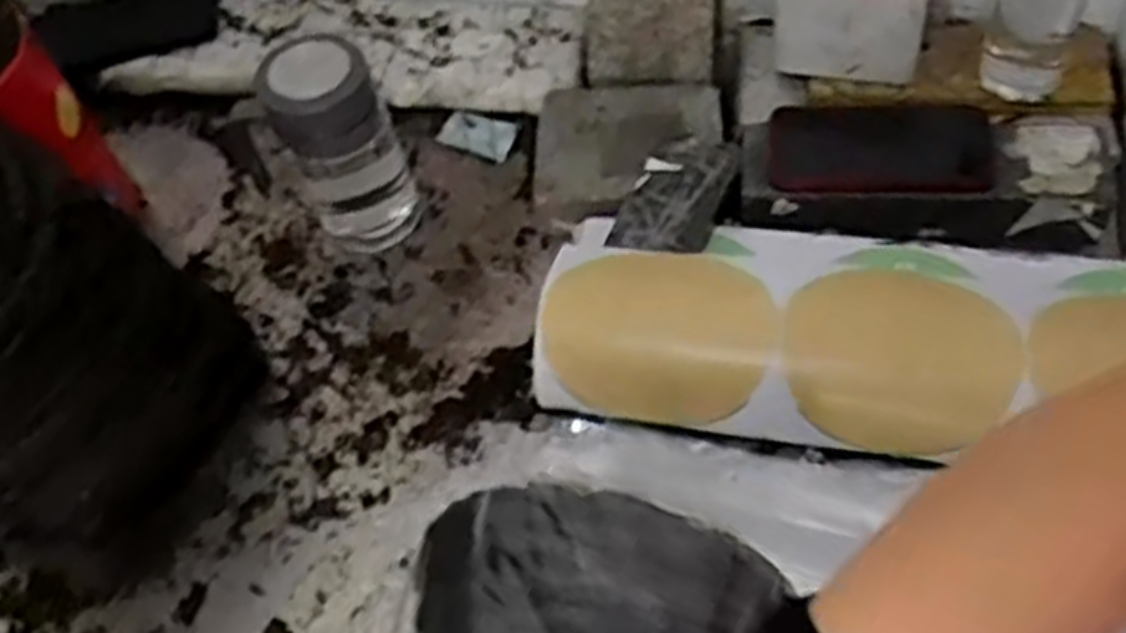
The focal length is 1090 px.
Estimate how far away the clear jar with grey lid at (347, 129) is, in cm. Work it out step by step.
Endpoints: (291, 38), (389, 248)
Actual span ≈ 17.1 cm
Span in the image = √((389 − 291)² + (248 − 38)²) = 232 px
Depth = focal length × actual span / span in the image = 1090 × 17.1 / 232 = 80.3 cm
